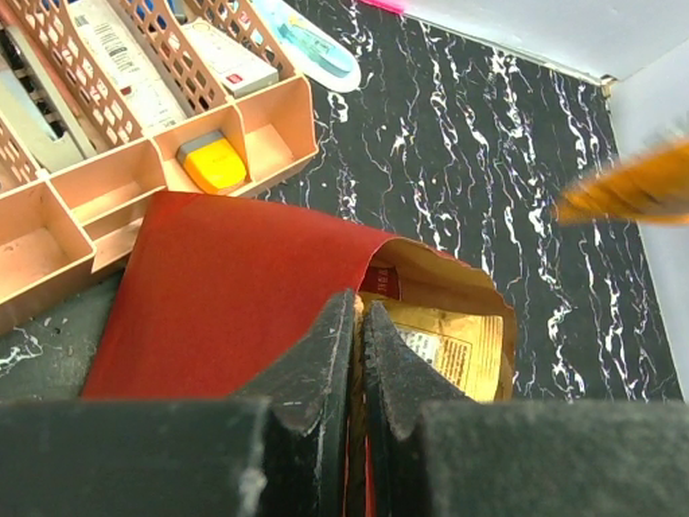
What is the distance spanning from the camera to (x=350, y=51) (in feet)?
2.144

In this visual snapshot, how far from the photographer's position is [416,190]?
2.071ft

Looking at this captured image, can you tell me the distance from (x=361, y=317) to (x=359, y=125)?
0.525 metres

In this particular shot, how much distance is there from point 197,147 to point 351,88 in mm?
245

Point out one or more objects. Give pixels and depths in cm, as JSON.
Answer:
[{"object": "gold packet", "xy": [448, 348], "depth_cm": 31.4}]

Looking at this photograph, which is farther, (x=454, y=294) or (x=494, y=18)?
(x=494, y=18)

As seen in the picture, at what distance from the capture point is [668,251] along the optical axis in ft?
2.700

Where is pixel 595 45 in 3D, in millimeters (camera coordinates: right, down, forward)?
(423, -359, 856)

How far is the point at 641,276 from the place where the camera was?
0.790m

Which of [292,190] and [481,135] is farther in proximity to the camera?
[481,135]

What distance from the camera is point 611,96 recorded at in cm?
96.2

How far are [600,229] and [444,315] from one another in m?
0.562

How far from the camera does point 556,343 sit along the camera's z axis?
26.02 inches

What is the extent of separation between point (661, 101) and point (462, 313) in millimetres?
778

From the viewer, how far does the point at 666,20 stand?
0.806 m

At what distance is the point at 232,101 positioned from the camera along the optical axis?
1.465 ft

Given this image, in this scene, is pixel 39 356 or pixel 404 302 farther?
pixel 39 356

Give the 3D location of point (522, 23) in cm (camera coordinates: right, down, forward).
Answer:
(27.8, -36.6, 79.6)
